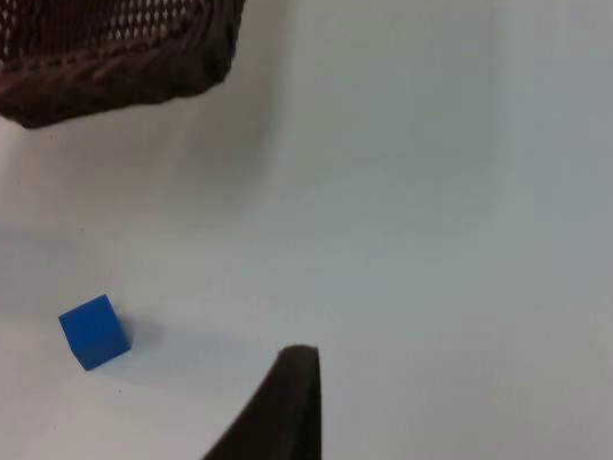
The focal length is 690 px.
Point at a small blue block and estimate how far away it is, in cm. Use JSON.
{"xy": [94, 333], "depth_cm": 40.5}
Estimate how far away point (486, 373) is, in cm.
41.5
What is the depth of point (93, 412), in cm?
40.6
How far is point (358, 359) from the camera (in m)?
0.42
